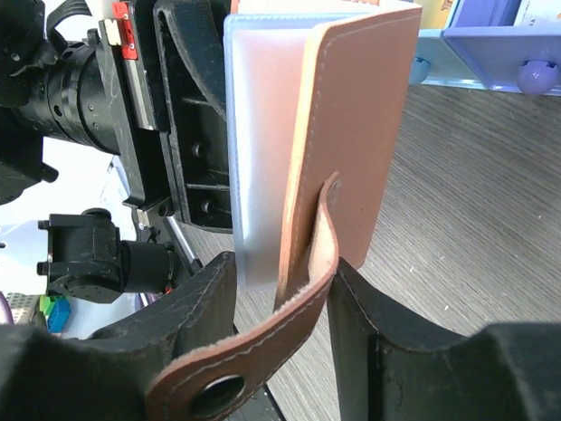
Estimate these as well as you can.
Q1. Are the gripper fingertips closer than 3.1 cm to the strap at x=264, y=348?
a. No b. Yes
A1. a. No

